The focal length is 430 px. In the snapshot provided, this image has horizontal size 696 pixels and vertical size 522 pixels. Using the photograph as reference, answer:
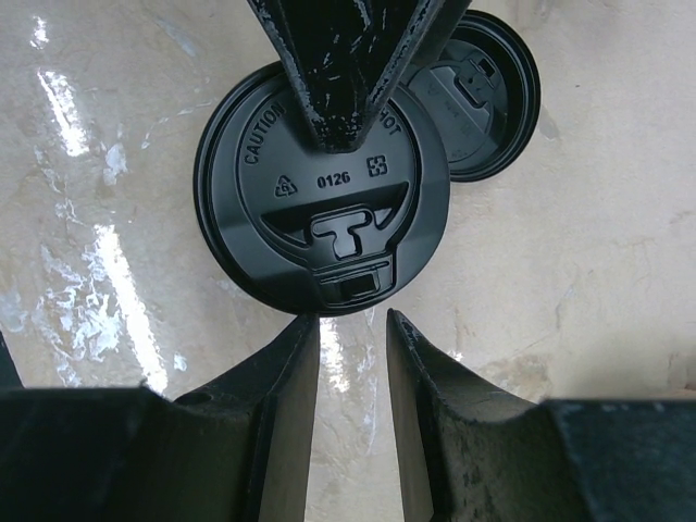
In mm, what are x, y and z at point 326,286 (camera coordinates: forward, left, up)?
(137, 9, -6)

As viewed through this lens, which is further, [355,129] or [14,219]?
[14,219]

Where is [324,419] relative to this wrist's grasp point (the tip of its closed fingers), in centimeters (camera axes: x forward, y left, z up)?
(10.5, 1.8, -7.3)

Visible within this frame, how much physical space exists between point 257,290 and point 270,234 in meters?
0.018

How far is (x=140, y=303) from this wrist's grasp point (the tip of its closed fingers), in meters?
0.131

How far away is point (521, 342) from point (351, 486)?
146 millimetres

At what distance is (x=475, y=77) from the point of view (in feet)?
0.825

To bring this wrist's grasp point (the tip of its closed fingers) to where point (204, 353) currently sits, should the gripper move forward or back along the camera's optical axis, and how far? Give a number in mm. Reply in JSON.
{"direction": "forward", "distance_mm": 82}

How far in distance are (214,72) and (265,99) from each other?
112mm

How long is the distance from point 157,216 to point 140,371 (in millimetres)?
81

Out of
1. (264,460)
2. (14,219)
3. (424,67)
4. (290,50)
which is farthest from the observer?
(424,67)

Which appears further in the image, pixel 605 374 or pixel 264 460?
pixel 605 374

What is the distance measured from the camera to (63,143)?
0.204m

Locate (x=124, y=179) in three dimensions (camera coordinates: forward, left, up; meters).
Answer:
(0.213, 0.117, 0.044)

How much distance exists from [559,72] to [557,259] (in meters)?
0.124

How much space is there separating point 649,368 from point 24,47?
0.441 meters

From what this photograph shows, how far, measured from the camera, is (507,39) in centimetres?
24.0

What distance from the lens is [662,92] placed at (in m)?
0.307

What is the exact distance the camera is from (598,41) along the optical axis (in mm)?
288

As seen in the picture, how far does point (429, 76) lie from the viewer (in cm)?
24.7

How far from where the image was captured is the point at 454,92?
9.86 inches

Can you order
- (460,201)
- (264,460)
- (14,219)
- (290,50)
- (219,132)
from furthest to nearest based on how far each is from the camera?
(460,201) > (14,219) > (219,132) > (290,50) > (264,460)

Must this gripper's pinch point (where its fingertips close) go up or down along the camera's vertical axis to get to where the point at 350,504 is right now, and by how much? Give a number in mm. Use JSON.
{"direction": "down", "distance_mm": 129}

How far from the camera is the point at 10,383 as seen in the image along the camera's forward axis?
0.207 metres

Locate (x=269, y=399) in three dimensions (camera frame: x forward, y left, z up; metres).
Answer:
(0.074, 0.015, -0.023)

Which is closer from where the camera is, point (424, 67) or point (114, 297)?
point (114, 297)

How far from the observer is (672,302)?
32.8 cm
